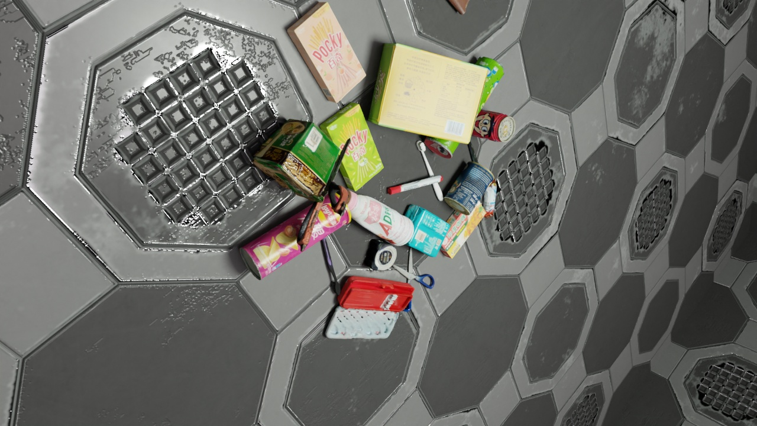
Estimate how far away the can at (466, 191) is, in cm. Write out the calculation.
Opposite edges: (483, 167), (454, 210)
Physical span across the view ≈ 12.5 cm
Span in pixels = √((483 - 454)² + (210 - 167)²) = 52 px
Focal length ≈ 540 px
Depth = focal length · physical span / span in pixels = 540 · 12.5 / 52 = 129.8 cm
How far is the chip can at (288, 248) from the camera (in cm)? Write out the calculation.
Opposite edges: (252, 271), (348, 210)
Physical span across the view ≈ 21.4 cm
Span in pixels = √((348 - 252)² + (271 - 210)²) = 114 px
Depth = focal length · physical span / span in pixels = 540 · 21.4 / 114 = 101.4 cm
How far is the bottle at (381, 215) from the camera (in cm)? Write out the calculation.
Opposite edges: (348, 201), (412, 238)
Physical span across the view ≈ 15.3 cm
Span in pixels = √((412 - 348)² + (238 - 201)²) = 74 px
Depth = focal length · physical span / span in pixels = 540 · 15.3 / 74 = 111.6 cm
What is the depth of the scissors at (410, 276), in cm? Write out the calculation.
Opposite edges: (410, 248), (405, 311)
Physical span across the view ≈ 15.3 cm
Span in pixels = √((410 - 405)² + (311 - 248)²) = 63 px
Depth = focal length · physical span / span in pixels = 540 · 15.3 / 63 = 131.1 cm
